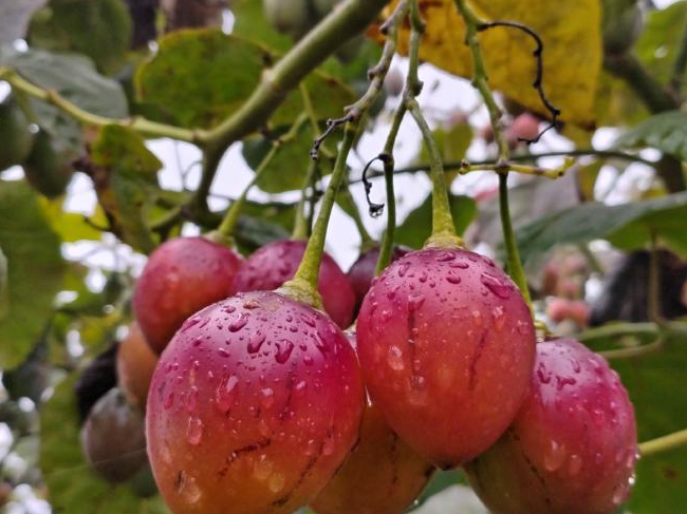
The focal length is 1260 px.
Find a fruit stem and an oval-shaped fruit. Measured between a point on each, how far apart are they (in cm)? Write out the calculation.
Fruit stem: pixel (319, 229), depth ~ 35.5 cm
Oval-shaped fruit: pixel (252, 413), depth ~ 32.5 cm
Gap across the image ~ 5.1 cm
Depth gap = 35.5 - 32.5 = 3.0 cm
Total distance = sqrt(gap across the image**2 + depth gap**2) = sqrt(5.1**2 + 3.0**2) = 5.9 cm
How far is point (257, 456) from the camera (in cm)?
32.5
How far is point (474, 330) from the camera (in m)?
0.34
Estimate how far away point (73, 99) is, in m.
0.56
